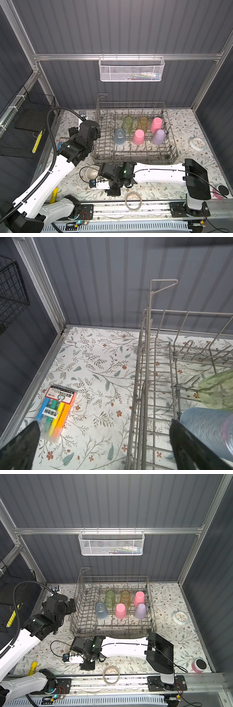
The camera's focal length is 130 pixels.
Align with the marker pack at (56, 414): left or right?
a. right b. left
b. left
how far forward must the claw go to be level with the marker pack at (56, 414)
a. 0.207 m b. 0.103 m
a. 0.207 m
